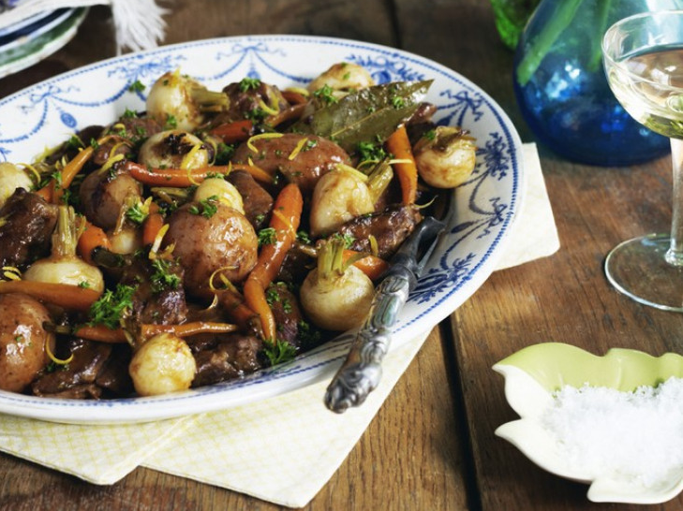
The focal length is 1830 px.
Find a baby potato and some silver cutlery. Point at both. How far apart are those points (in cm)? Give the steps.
Baby potato: pixel (8, 344), depth ~ 105.7 cm
Silver cutlery: pixel (383, 318), depth ~ 105.0 cm
Offset in the image plane ~ 21.6 cm
Depth offset = 105.7 - 105.0 = 0.7 cm
Total distance = sqrt(offset in the image plane**2 + depth offset**2) = sqrt(21.6**2 + 0.7**2) = 21.6 cm
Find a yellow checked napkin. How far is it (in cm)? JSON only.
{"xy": [238, 427], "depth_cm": 107.7}
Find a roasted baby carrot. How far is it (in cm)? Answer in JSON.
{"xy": [274, 256], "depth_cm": 115.0}
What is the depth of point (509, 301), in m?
1.19
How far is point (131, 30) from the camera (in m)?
1.57
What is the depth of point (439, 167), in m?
1.24
